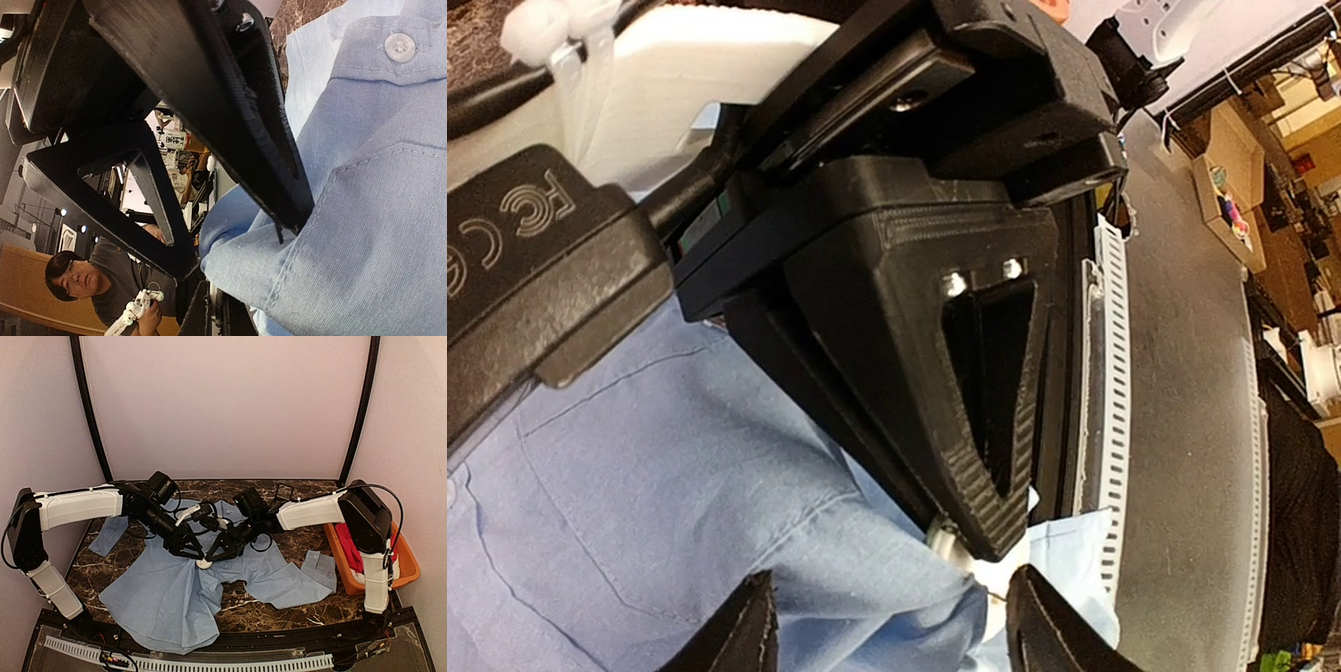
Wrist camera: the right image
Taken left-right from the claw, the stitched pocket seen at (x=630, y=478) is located 2.7 inches to the left.
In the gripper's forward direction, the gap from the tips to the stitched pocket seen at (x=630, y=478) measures 0.9 inches.
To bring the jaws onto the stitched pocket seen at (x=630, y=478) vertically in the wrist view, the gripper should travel 0.4 inches up.
